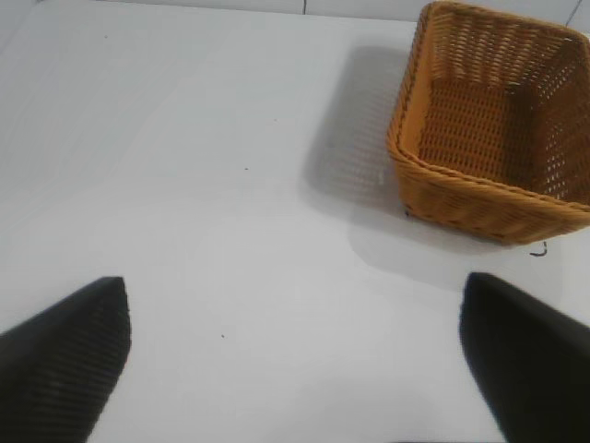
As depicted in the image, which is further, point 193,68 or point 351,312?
point 193,68

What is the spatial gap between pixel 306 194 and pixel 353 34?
0.291 m

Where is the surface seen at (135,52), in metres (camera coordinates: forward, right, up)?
(0.592, -0.203, 0.194)

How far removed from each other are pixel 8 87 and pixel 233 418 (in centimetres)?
44.2

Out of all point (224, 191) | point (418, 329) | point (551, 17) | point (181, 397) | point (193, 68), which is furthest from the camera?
point (551, 17)

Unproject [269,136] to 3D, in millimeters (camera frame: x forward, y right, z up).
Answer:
(521, -34, 80)

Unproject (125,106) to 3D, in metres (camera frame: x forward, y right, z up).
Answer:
(0.531, -0.194, 0.114)

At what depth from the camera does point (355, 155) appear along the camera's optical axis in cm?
51.3

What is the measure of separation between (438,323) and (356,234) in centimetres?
10.7

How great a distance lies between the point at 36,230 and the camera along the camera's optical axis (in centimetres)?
42.7

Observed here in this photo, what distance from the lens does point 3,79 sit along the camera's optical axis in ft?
1.781

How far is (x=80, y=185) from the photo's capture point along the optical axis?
0.461 metres

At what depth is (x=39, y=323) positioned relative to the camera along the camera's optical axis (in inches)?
3.64

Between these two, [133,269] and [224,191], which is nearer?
[133,269]

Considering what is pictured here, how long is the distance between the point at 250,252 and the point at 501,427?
33.4 cm

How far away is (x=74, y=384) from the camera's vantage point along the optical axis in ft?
0.316

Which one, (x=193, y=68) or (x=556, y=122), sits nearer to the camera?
(x=556, y=122)

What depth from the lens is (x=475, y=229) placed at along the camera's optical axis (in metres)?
0.434

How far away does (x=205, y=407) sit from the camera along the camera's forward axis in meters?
0.348

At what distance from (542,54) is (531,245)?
0.236 metres

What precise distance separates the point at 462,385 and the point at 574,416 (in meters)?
0.321

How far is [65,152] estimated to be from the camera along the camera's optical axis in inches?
19.06

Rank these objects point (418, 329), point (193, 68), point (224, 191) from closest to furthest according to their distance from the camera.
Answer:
point (418, 329) → point (224, 191) → point (193, 68)
